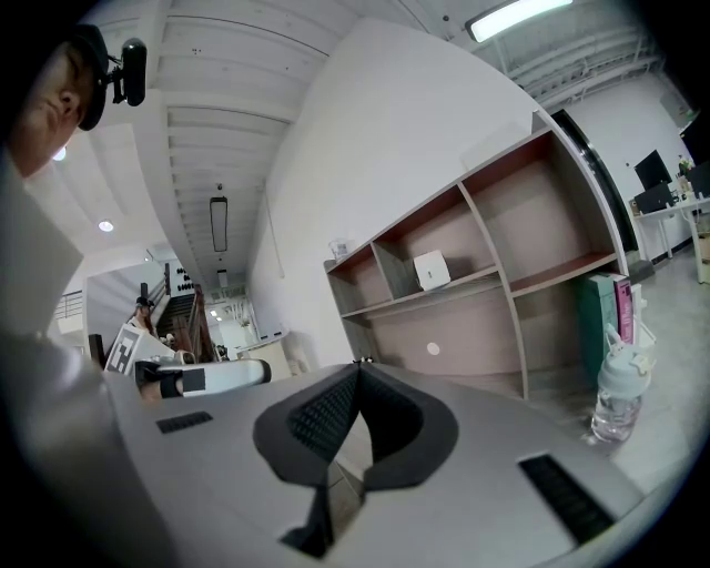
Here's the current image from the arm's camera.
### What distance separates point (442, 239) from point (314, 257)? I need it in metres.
0.82 m.

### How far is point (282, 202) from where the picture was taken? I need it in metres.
1.42 m.

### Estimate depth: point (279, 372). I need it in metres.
1.29 m.

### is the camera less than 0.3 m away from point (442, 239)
Nope.

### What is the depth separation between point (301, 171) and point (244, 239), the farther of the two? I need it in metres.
1.65 m.

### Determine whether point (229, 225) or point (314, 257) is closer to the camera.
Point (314, 257).

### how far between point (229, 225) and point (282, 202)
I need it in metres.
1.59 m.

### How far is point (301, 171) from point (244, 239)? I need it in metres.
2.38 m.

